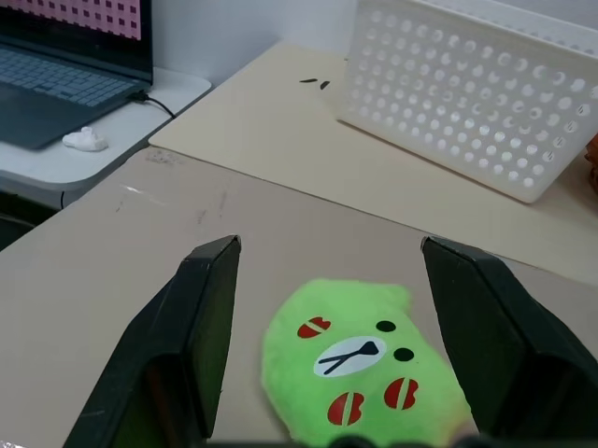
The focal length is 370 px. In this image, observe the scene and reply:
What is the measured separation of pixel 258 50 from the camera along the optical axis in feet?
1.992

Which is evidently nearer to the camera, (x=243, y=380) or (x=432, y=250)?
(x=432, y=250)

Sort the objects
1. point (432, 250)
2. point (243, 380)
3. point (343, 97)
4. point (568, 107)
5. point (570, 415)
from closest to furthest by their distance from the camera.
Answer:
point (570, 415), point (432, 250), point (243, 380), point (568, 107), point (343, 97)

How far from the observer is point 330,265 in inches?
10.10

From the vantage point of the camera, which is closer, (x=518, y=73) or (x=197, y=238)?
(x=197, y=238)

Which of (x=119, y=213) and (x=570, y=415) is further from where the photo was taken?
(x=119, y=213)

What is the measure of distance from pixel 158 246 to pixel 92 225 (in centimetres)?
4.7

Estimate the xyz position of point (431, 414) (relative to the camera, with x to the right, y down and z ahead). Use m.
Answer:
(0.051, 0.074, 0.143)

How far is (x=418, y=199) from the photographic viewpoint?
1.103 ft

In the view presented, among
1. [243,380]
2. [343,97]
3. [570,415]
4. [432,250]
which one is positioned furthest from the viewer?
[343,97]

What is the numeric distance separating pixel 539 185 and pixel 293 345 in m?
0.302

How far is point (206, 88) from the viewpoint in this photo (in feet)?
2.048

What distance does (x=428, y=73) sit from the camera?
0.342 metres

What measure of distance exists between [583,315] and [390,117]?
24.3cm

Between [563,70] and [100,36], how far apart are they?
623 millimetres

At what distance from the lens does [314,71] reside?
0.525 m

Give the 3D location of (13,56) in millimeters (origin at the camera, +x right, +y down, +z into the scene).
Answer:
(-458, -273, 580)

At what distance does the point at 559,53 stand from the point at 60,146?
1.702ft

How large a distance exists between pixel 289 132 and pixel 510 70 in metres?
0.209

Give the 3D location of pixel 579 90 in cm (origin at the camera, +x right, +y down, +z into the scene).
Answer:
(22.2, -10.9, 28.9)

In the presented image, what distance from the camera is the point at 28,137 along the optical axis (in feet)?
1.417

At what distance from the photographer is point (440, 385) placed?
14.9cm

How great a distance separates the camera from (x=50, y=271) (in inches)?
8.18
